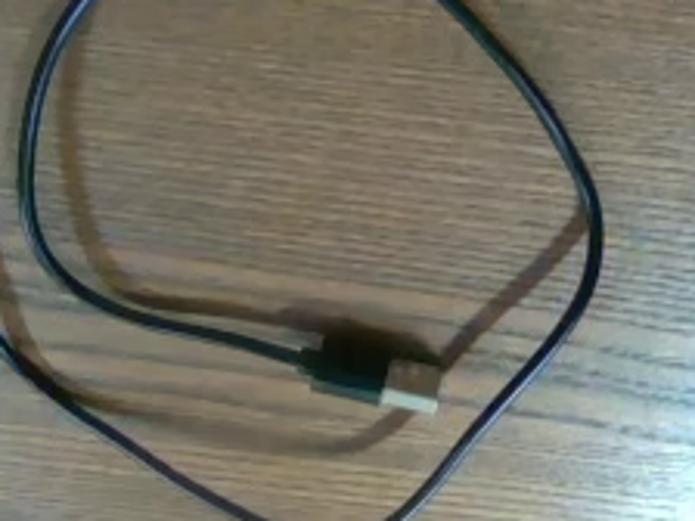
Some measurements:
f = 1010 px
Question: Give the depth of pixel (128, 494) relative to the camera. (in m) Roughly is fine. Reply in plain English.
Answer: The distance between the lens and pixel (128, 494) is 0.26 m.

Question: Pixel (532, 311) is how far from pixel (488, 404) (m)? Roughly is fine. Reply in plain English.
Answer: Going straight from pixel (488, 404) to pixel (532, 311) covers 0.03 m.

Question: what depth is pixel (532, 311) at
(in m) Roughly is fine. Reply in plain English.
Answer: The camera sees pixel (532, 311) at a depth of 0.23 m.

